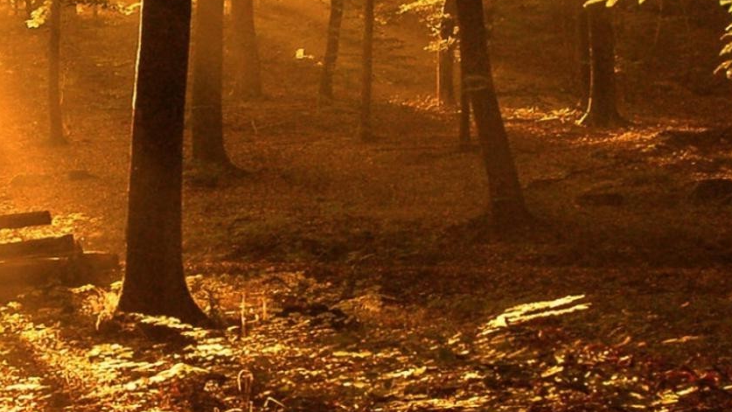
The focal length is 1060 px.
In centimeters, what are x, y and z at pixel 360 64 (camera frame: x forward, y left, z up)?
(3567, 18, 483)

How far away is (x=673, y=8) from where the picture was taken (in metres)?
32.5

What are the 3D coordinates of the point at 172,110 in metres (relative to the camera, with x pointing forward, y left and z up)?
(10.68, 1.96, 0.97)

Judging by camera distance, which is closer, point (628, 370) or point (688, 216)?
point (628, 370)

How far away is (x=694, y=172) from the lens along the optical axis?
63.6ft

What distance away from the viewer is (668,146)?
21509 mm

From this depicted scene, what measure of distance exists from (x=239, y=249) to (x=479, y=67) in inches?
179

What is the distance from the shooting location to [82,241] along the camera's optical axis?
16971mm

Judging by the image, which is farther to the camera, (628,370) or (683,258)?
(683,258)

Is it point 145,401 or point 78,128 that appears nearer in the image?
point 145,401

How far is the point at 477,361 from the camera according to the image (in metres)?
4.86

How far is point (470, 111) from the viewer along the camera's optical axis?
2447 centimetres

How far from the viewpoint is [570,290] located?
41.9 feet

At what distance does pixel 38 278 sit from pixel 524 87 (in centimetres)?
1912

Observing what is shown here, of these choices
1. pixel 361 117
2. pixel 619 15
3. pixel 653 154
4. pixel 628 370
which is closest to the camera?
pixel 628 370

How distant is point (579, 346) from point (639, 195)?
32.9ft

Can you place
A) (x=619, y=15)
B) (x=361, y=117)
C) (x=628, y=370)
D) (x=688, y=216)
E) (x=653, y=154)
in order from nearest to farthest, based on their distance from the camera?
(x=628, y=370)
(x=688, y=216)
(x=653, y=154)
(x=361, y=117)
(x=619, y=15)

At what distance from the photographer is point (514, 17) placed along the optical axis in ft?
111

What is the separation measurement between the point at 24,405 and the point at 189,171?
1297 centimetres

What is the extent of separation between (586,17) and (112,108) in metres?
13.9

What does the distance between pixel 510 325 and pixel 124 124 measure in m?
25.1

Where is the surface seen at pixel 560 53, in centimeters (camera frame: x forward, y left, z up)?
(3387, -627, 492)

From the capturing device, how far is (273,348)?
301 inches
